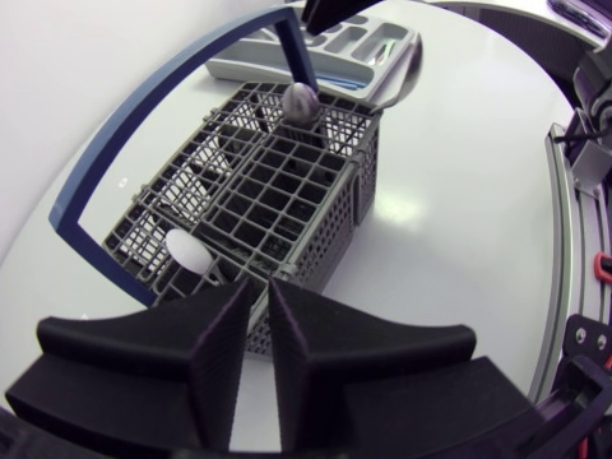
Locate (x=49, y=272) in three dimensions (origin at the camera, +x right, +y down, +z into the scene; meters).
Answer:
(-0.425, 0.084, 0.340)

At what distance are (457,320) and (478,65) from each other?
0.469 m

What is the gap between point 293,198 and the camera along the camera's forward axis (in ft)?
0.615

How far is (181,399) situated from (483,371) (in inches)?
1.96

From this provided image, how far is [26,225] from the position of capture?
1.348ft

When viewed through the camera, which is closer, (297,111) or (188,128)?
(297,111)

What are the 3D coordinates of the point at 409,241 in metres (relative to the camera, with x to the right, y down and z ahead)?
(0.108, 0.014, 0.287)

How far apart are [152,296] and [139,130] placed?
17.44 inches

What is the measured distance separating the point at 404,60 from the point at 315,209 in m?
0.428

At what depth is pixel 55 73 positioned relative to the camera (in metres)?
0.378

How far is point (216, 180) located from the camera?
0.684 ft

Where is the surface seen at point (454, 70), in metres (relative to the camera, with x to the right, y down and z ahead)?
(0.279, -0.273, 0.413)

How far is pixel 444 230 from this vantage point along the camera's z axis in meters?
0.286

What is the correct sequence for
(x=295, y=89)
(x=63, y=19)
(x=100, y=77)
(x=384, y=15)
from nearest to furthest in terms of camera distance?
(x=295, y=89) → (x=63, y=19) → (x=100, y=77) → (x=384, y=15)

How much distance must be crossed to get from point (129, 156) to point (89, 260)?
0.407m

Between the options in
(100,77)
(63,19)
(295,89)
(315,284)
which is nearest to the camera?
(295,89)

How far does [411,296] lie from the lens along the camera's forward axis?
26.1 cm

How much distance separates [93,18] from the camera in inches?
15.54

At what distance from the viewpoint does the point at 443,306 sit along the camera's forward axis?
0.819 ft

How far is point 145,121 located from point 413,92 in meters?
0.498

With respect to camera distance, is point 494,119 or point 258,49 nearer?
point 494,119

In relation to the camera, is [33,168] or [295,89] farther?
[33,168]

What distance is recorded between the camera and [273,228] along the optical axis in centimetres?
18.2
